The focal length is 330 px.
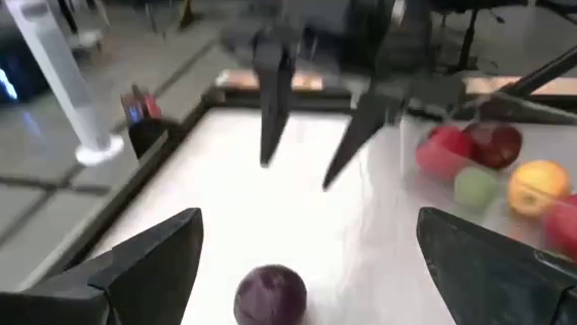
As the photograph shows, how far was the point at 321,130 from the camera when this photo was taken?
587 mm

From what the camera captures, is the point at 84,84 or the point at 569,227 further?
the point at 84,84

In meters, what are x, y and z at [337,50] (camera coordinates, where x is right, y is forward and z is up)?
(0.034, 0.236, 0.078)

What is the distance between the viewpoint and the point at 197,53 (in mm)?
3641

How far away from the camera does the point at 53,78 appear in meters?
1.78

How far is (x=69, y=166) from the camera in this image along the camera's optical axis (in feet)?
6.95

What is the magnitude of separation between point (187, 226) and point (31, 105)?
3.67m

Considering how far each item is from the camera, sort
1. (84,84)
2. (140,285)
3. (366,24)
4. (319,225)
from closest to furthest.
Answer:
(140,285)
(366,24)
(319,225)
(84,84)

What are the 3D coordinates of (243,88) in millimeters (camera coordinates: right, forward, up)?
(-97, 715, 158)

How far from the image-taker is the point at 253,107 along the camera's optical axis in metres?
0.66

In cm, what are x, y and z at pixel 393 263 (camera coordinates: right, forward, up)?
(11.4, 36.2, -11.0)

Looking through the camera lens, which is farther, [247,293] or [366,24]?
[247,293]

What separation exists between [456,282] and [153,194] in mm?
461

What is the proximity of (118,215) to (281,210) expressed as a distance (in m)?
0.23

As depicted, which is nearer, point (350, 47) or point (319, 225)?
point (350, 47)

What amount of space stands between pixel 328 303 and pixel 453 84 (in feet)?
0.76

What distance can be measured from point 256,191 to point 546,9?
16.233ft

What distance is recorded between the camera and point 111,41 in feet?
14.03

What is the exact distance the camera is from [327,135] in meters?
0.57

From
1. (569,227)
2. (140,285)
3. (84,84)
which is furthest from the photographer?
(84,84)

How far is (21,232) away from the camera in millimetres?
1654

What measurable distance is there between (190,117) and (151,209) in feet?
0.74

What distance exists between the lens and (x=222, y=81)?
75.7 cm
